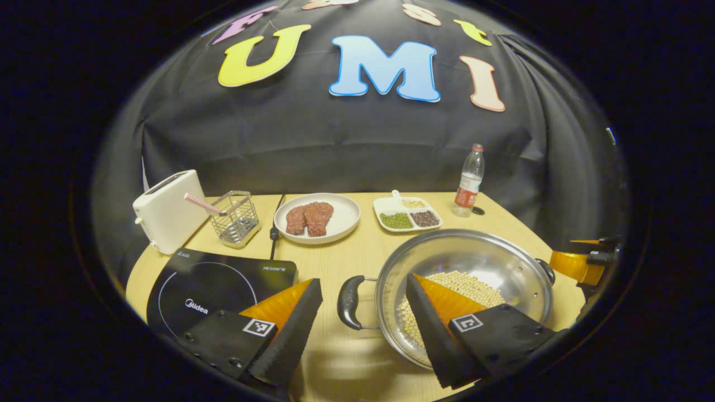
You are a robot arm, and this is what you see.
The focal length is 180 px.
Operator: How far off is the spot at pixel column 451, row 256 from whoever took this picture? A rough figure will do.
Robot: The camera is 11 inches from the spot at pixel column 451, row 256.
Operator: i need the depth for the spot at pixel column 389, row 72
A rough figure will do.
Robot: Looks like 17 inches.
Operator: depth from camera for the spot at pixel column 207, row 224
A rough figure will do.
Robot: 16 inches, roughly.
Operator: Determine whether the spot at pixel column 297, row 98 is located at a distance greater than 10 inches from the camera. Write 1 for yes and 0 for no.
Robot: 1
